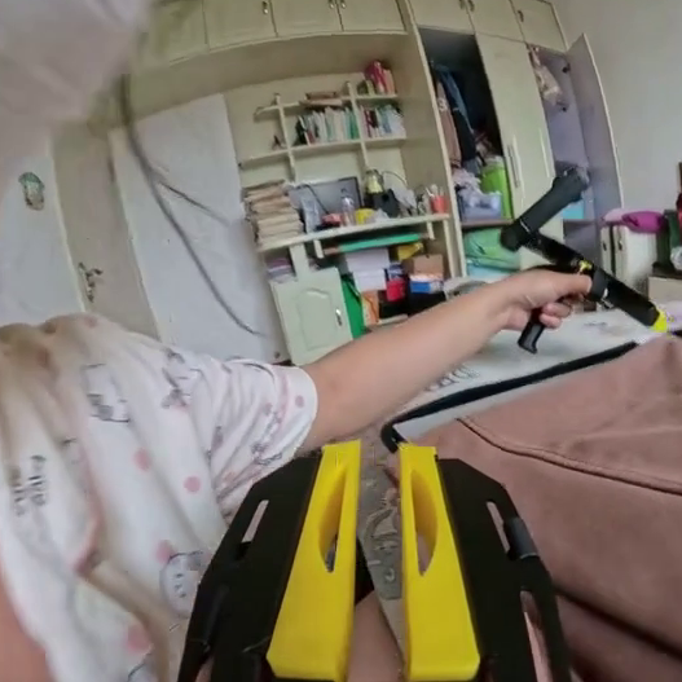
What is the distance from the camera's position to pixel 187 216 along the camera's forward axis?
2.982 meters

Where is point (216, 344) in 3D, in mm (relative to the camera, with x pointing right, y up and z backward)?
(-1077, 3, -3177)

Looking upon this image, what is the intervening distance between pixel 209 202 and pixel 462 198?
6.565 ft

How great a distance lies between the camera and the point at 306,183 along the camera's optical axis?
2988 millimetres

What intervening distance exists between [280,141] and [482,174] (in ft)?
5.379

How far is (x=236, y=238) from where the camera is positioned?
3.090 m

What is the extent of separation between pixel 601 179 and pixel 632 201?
0.384 metres

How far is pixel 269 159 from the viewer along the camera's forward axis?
9.908 feet

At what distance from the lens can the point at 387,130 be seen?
3.023 metres

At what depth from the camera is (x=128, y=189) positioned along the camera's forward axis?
2.833m

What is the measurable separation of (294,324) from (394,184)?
1574 millimetres

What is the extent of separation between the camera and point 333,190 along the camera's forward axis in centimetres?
299.9

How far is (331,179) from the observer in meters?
3.047

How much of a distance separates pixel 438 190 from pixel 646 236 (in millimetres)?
1569

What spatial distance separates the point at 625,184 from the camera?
2.485 metres

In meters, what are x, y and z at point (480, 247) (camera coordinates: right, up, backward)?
(1.078, 0.789, -2.847)

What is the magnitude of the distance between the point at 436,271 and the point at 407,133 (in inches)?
50.51

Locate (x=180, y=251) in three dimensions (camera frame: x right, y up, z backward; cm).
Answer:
(-132.7, 80.1, -300.7)
